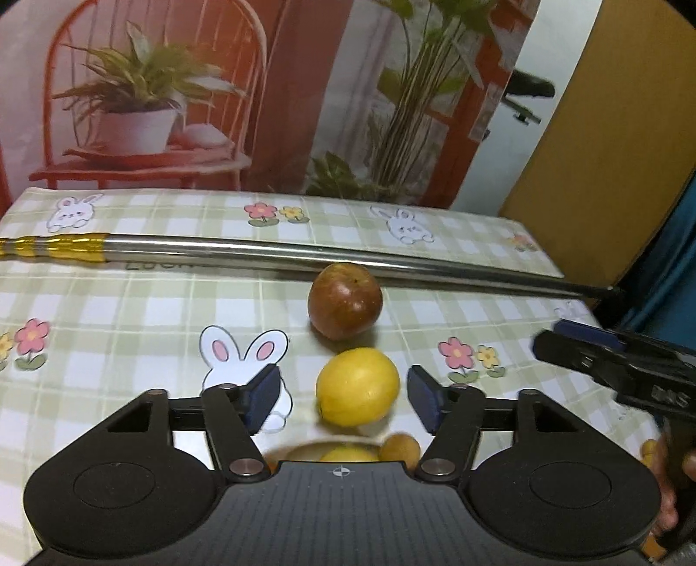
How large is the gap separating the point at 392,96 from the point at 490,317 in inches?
17.42

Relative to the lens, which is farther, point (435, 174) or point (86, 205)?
point (435, 174)

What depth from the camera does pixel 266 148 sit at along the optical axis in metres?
0.548

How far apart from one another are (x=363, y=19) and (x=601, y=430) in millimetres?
695

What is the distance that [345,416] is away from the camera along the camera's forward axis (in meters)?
0.198

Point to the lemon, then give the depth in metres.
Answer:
[358, 385], 0.200 metres

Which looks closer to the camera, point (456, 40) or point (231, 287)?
point (231, 287)

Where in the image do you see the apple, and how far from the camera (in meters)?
[345, 301], 0.246 meters

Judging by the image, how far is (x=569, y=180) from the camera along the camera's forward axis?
49.0cm

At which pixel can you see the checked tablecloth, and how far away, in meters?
(131, 305), 0.241 meters

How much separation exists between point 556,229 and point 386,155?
38.6 centimetres

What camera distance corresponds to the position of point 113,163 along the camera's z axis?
44.6 cm

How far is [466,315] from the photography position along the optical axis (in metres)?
0.347

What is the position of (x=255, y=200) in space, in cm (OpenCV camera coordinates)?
(-11.2, -12.2, 40.3)

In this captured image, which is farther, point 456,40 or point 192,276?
point 456,40

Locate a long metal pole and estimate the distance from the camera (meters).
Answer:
(305, 257), 0.307 meters

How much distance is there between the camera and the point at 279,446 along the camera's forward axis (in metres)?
0.203

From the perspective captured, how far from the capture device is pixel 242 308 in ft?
0.904

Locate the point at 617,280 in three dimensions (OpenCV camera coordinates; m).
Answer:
(0.578, -0.027, 0.494)

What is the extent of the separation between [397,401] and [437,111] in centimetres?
57.7

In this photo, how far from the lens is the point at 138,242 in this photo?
0.852 feet
